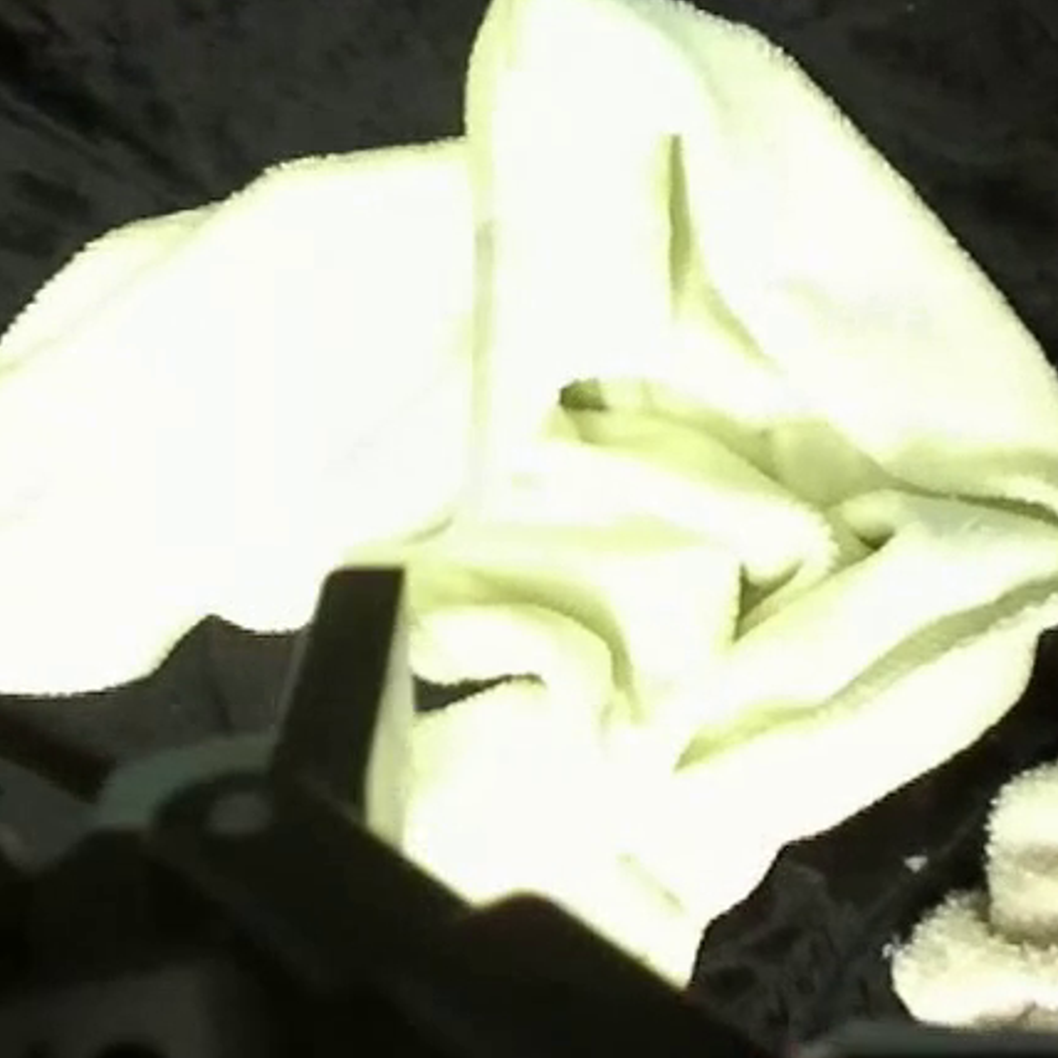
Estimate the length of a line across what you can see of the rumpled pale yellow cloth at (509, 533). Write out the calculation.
Physical size ≈ 20.0 cm
Opposite edges: (235, 196), (775, 860)
Size in the image = √((775 - 235)² + (860 - 196)²) = 856 px
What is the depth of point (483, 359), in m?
0.349
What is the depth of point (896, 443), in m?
0.375
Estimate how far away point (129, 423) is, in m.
0.406
